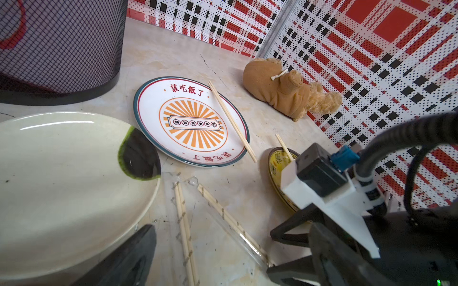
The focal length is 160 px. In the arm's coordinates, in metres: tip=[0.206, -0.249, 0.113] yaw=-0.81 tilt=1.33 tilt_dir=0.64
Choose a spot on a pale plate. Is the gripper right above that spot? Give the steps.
Pale plate: at (62, 185)
Where the gripper would land: (183, 271)
Offset right in the image ~ -0.128 m
Offset up in the image ~ 0.050 m
Image right, in the arm's axes = (cos(yaw), sin(yaw)) = (cos(-0.81), sin(-0.81)) = (0.689, -0.724)
Image up, in the arm's axes = (-sin(yaw), cos(yaw)) = (0.724, 0.689)
Move = offset right * image right + offset up * image up = -0.128 * (0.689, -0.724) + 0.050 * (0.724, 0.689) = (-0.052, 0.127) m
Target = tip + move = (0.206, -0.249) + (-0.052, 0.127) = (0.154, -0.122) m
Distance to move = sqrt((-0.052)**2 + 0.127**2) = 0.137 m
Lined up (within 0.02 m)? 0.137 >= 0.02, so no
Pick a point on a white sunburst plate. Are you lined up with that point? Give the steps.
White sunburst plate: at (148, 109)
Where the gripper would land: (183, 271)
Offset right in the image ~ -0.099 m
Offset up in the image ~ 0.179 m
Image right, in the arm's axes = (cos(yaw), sin(yaw)) = (cos(-0.81), sin(-0.81)) = (0.689, -0.724)
Image up, in the arm's axes = (-sin(yaw), cos(yaw)) = (0.724, 0.689)
Move = offset right * image right + offset up * image up = -0.099 * (0.689, -0.724) + 0.179 * (0.724, 0.689) = (0.061, 0.195) m
Target = tip + move = (0.206, -0.249) + (0.061, 0.195) = (0.267, -0.054) m
Distance to move = sqrt(0.061**2 + 0.195**2) = 0.204 m
Lined up (within 0.02 m)? 0.204 >= 0.02, so no
